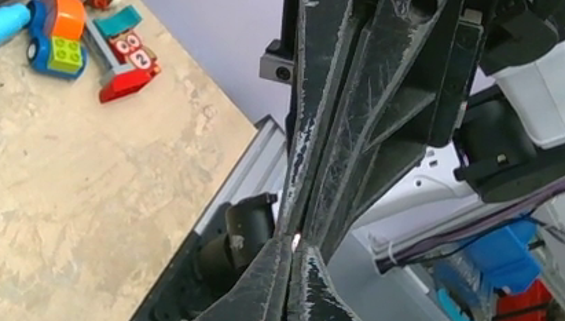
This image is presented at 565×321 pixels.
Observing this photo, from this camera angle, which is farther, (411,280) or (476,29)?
(411,280)

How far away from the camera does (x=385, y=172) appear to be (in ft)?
0.64

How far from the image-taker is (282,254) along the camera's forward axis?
0.424ft

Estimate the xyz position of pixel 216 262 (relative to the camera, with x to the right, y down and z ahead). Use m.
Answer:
(-0.075, 0.118, 0.694)

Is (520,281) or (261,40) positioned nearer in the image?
(261,40)

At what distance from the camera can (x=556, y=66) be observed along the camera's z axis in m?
0.39

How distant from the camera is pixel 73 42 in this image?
68.3cm

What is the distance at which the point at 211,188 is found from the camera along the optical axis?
2.610 ft

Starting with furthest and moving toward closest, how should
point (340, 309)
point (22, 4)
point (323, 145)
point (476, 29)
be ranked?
point (22, 4)
point (476, 29)
point (323, 145)
point (340, 309)

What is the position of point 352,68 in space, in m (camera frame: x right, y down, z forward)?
(0.020, -0.026, 0.165)

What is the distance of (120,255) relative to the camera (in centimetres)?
65.2

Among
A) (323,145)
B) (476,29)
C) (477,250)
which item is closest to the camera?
(323,145)

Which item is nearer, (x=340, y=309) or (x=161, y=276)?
(x=340, y=309)

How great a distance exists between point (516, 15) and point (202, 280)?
1.668 feet

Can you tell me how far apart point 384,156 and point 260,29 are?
0.68 metres

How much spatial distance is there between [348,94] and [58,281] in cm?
50.6

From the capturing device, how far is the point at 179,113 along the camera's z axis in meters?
0.81

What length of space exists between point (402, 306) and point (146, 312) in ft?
1.60

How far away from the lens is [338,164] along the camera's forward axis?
16.0cm

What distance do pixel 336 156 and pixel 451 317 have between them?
3.288 ft

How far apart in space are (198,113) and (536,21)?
1.959 ft

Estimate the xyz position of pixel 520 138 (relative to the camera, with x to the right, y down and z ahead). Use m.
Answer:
(0.205, -0.019, 0.495)

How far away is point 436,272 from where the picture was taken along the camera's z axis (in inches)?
43.58
